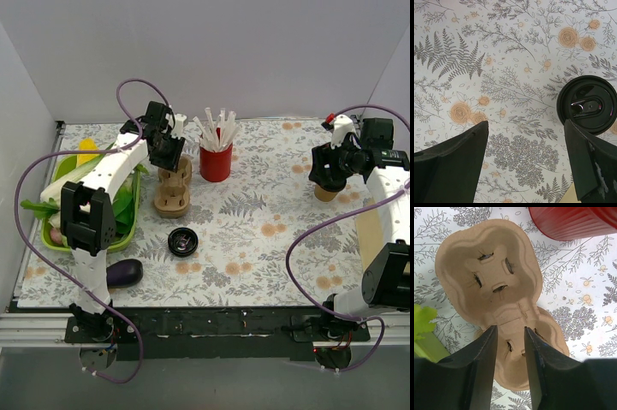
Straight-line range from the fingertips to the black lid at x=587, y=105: 11.8 cm.
